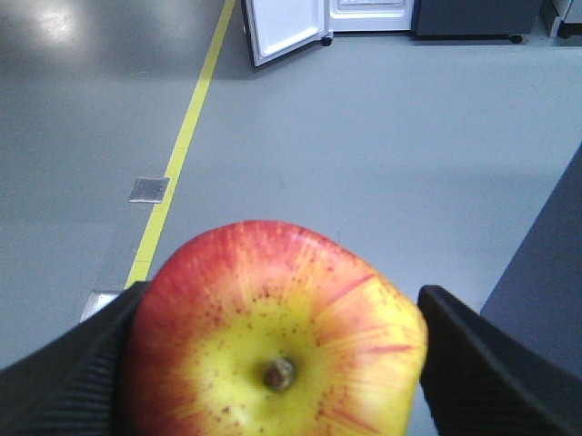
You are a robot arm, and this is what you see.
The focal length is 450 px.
range to the apple near (274, 300) = 10 cm
point (395, 302) camera depth = 10 cm
which farther point (229, 127) or point (506, 242) = point (229, 127)
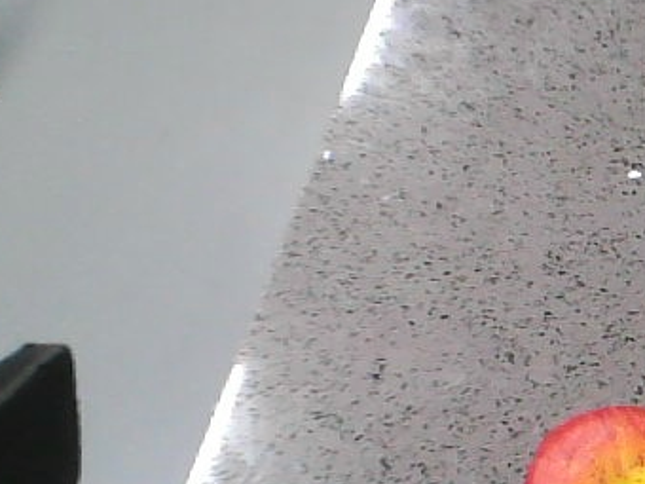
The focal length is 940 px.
range to point (321, 266) = 36 cm
point (515, 207) camera depth = 36 cm
which farther point (350, 456) or point (228, 78) = point (228, 78)
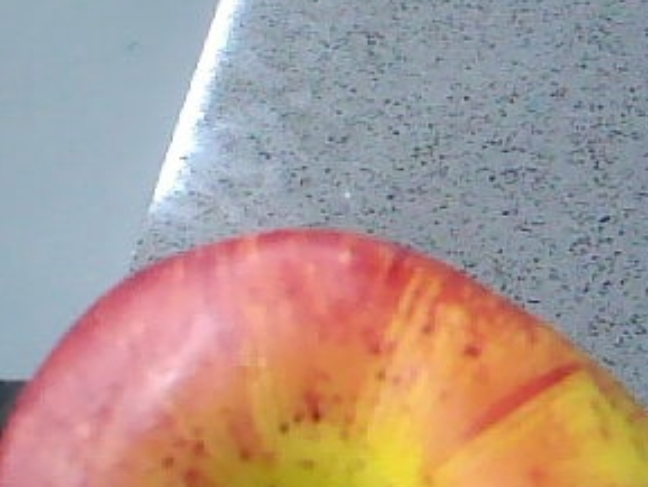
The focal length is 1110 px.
range to point (357, 14) = 51 cm
point (424, 355) camera depth = 10 cm
which farther point (357, 180) or point (14, 474) = point (357, 180)
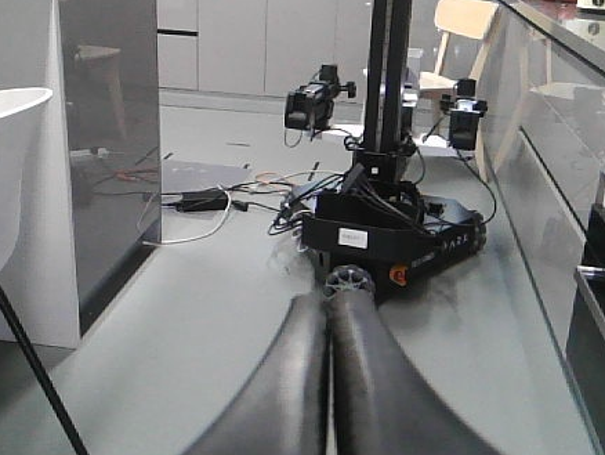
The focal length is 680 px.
range to the grey floor near (181, 343) = 183 cm
point (214, 263) camera depth = 225 cm
which farther point (485, 56) or point (319, 18) = point (319, 18)
